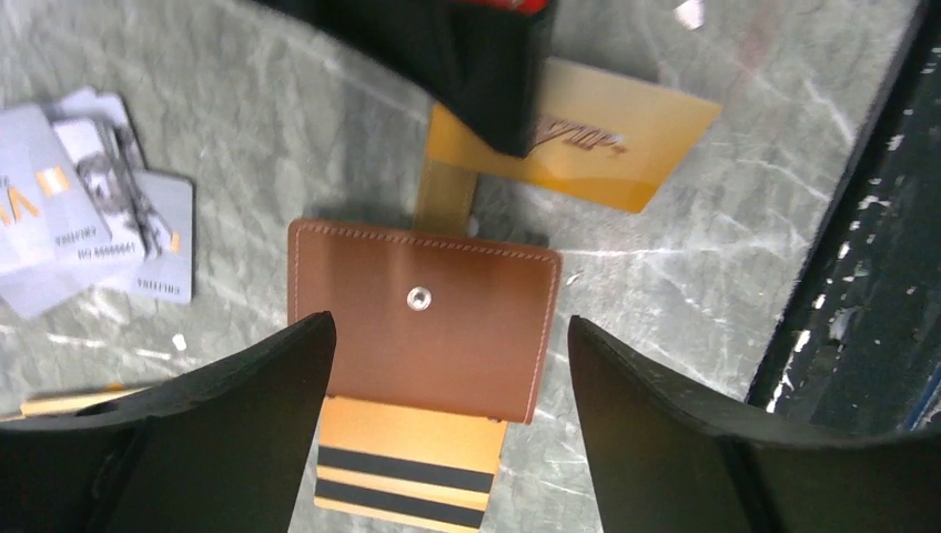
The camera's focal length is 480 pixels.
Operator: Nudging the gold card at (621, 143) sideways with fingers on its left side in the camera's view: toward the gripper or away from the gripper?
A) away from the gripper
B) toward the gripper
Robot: A) away from the gripper
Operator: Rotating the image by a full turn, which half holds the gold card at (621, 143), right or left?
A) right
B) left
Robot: A) right
